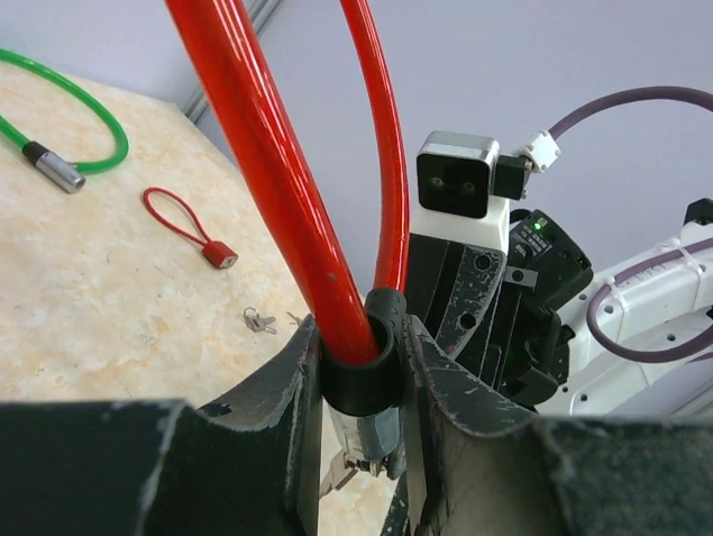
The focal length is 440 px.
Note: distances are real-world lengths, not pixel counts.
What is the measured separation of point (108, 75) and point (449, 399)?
0.81m

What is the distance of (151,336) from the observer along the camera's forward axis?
0.38 meters

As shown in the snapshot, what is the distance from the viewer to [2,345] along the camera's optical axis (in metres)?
0.29

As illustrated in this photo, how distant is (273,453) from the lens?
6.0 cm

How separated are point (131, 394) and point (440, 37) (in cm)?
70.2

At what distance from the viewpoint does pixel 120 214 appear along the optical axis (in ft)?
1.57

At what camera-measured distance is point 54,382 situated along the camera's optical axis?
0.29 metres

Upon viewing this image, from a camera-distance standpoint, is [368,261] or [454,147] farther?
[368,261]

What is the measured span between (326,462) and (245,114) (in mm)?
399

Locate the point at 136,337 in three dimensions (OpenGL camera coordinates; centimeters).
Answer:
(-18.5, -5.9, -37.0)

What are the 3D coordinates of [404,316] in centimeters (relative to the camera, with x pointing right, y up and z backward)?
(1.5, -1.5, -13.8)

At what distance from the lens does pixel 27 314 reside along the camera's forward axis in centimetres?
31.7

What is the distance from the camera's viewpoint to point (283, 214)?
0.09 meters

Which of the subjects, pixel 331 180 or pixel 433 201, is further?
pixel 331 180

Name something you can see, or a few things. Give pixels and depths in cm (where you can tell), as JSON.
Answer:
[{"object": "matte black collar", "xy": [359, 374], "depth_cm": 11.6}, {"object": "glossy red cable lock", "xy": [262, 166]}]

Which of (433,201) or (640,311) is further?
(640,311)

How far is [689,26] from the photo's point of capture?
619 millimetres

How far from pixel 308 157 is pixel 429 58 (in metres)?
0.28
